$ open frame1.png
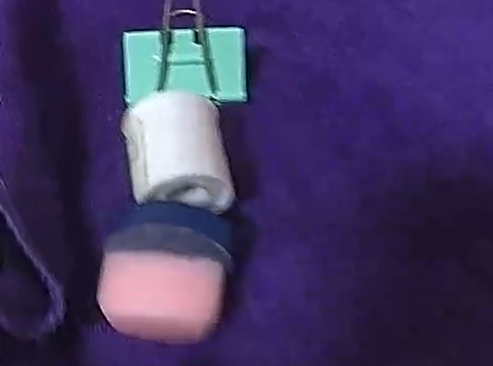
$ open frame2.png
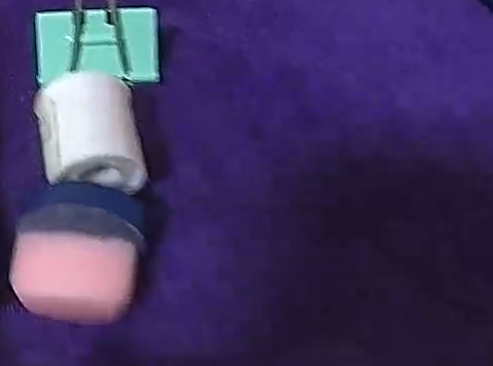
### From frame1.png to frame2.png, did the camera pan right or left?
right

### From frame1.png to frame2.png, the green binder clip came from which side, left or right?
right

